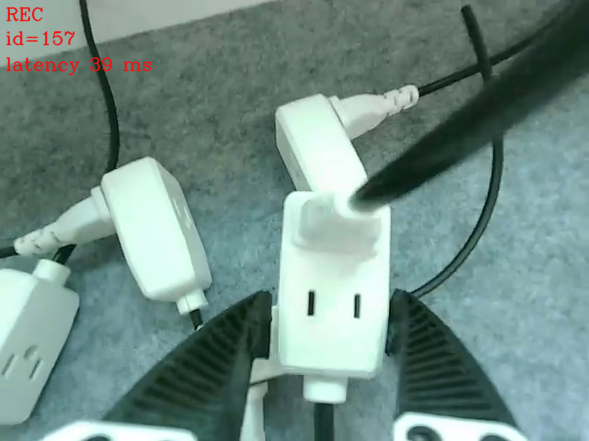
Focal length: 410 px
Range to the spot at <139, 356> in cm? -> 15.9 cm.
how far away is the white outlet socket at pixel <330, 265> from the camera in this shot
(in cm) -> 11.2 cm.
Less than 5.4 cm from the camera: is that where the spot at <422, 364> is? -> No.
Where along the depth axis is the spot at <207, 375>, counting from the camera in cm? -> 9.0 cm.
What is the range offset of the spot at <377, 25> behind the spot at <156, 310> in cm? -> 3.6 cm.
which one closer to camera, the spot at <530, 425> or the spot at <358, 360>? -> The spot at <358, 360>.
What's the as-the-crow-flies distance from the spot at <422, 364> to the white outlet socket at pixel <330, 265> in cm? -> 3.3 cm.
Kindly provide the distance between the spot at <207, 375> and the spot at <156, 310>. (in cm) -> 8.3 cm.
